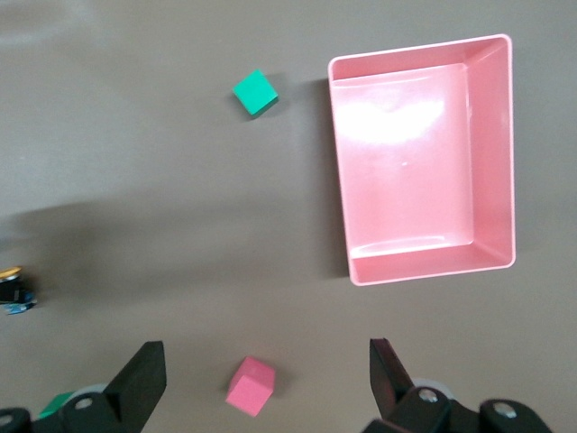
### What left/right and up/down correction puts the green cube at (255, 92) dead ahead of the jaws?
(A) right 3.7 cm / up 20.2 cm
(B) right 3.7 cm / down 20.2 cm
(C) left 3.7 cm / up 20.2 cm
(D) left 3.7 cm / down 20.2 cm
C

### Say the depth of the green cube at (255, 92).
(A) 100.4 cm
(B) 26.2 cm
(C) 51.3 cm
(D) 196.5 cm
C

